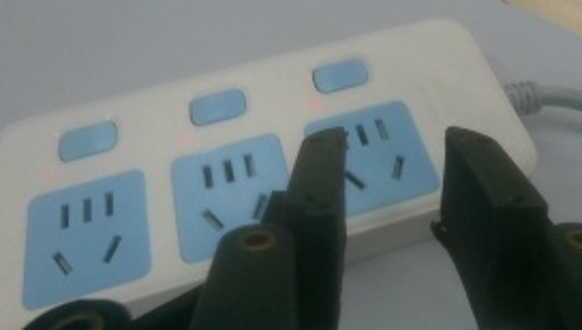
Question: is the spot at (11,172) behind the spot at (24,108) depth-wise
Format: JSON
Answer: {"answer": false}

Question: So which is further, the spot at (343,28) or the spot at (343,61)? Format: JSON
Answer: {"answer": "spot at (343,28)"}

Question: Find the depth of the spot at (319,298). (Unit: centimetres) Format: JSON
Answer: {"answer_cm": 7.8}

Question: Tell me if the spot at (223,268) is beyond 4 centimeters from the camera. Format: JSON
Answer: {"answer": true}

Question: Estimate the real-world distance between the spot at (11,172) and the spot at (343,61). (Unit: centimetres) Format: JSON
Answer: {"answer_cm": 11.2}

